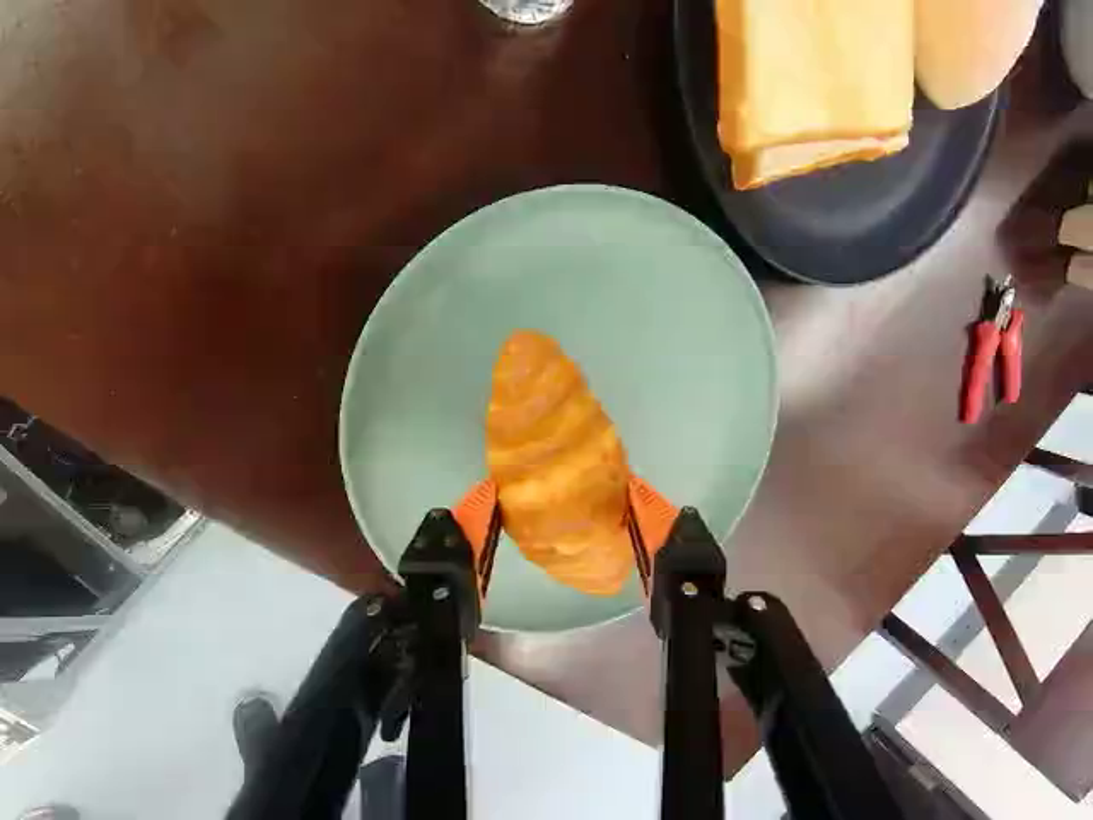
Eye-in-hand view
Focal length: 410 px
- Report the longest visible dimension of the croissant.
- It's about 12.7 cm long.
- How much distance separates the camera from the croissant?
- 16.5 cm, roughly.
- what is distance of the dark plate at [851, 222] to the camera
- It's about 25.7 cm away.
